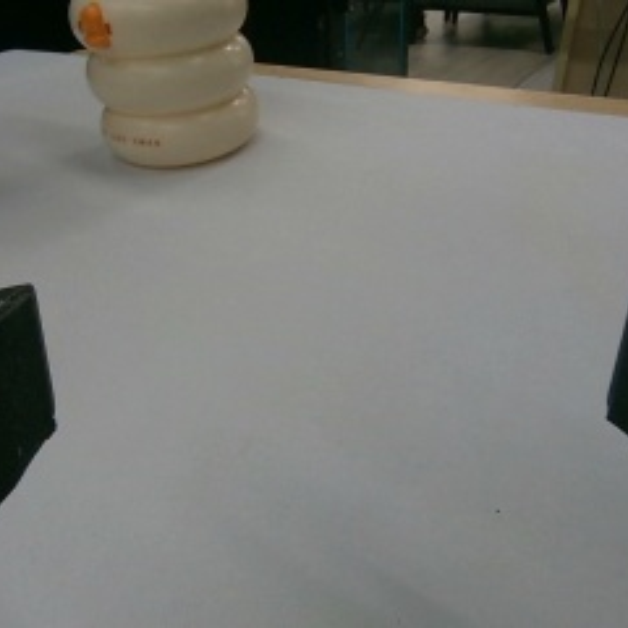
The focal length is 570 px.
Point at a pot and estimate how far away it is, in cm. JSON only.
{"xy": [166, 79], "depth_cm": 31.6}
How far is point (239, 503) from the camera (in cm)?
15.8
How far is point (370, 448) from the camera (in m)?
0.17
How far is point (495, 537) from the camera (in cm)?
14.3
